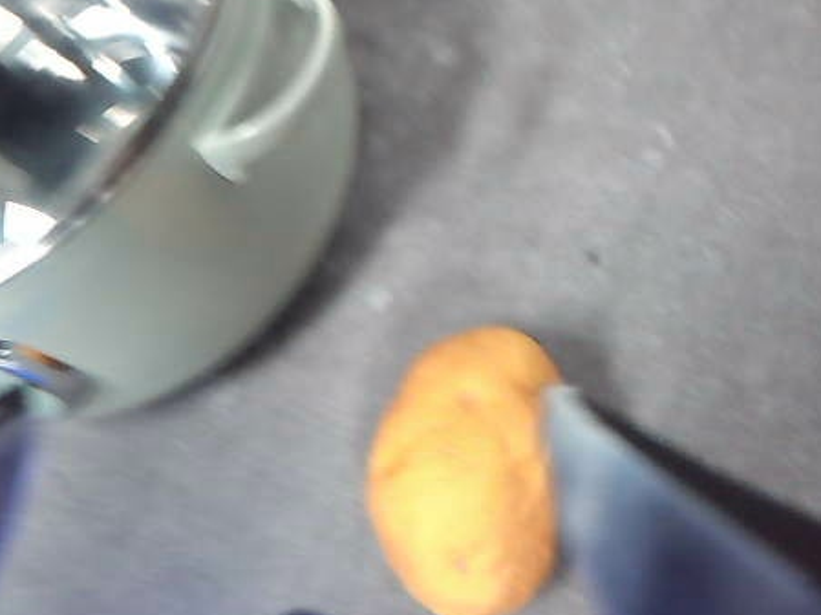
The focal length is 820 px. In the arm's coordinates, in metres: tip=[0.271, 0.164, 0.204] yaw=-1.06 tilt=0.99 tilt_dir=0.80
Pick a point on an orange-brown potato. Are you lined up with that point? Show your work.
Orange-brown potato: pixel (461, 480)
Going straight down, the gripper lands at: (478, 575)
Error right in the image ≈ 0.000 m
Error up in the image ≈ 0.025 m
Image right, in the arm's axes = (cos(yaw), sin(yaw)) = (cos(-1.06), sin(-1.06)) = (0.489, -0.872)
Image up, in the arm's axes = (-sin(yaw), cos(yaw)) = (0.872, 0.489)
Move = error right × image right + error up × image up = 0.000 × (0.489, -0.872) + 0.025 × (0.872, 0.489) = (0.022, 0.012) m
Goal = tip + move = (0.271, 0.164) + (0.022, 0.012) = (0.293, 0.176) m
Distance to move = √(0.022² + 0.012²) = 0.025 m
Lined up (within 0.02 m)? 0.025 ≥ 0.02, so no
